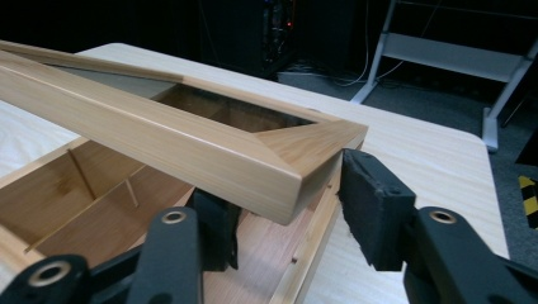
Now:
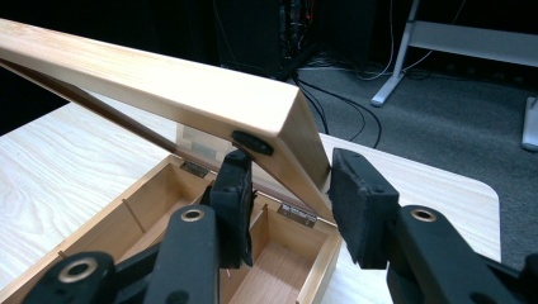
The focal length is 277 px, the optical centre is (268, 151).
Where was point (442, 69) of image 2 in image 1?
[410, 80]
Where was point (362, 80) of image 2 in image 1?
[338, 86]
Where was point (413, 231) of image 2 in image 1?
on the gripper
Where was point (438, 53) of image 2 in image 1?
[408, 64]
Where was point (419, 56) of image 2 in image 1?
[391, 66]
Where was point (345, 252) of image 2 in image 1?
hidden
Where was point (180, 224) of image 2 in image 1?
on the gripper
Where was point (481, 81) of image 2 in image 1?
[445, 93]
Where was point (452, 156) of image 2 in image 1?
hidden
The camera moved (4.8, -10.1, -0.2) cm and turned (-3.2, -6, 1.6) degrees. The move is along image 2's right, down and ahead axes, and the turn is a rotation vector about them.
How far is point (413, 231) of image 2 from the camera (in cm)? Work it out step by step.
In image 1: it moves with the camera, so can't triangulate
Estimated depth ≈ 6.2 cm
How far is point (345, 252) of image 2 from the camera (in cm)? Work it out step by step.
In image 1: hidden, so can't triangulate
Estimated depth ≈ 31.6 cm
